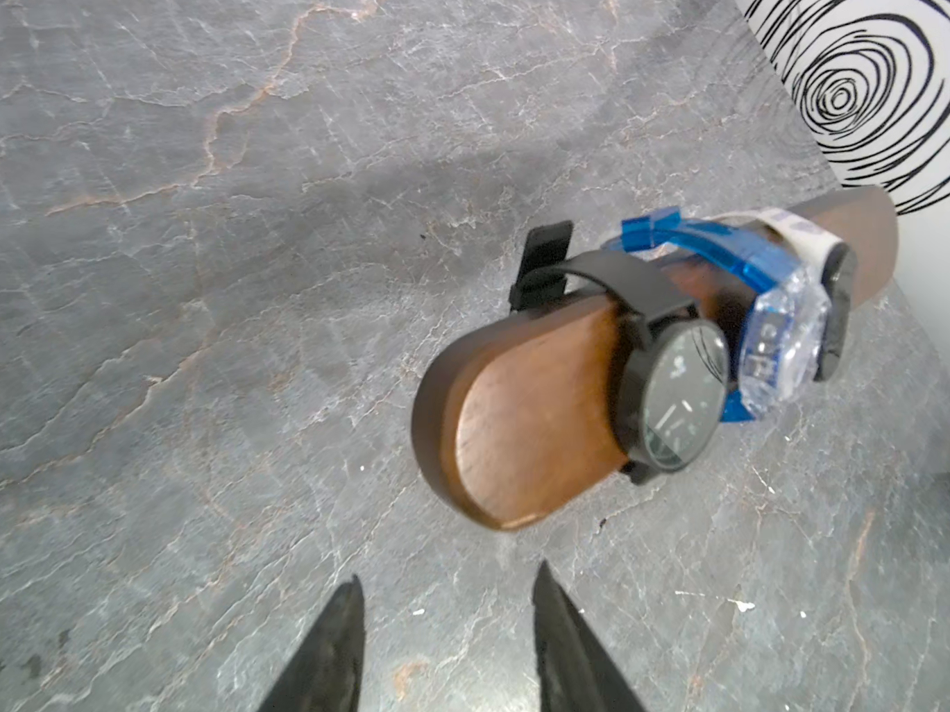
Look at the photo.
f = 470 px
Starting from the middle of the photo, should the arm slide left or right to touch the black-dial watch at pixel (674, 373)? Right
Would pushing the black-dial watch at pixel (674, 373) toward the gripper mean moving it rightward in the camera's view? No
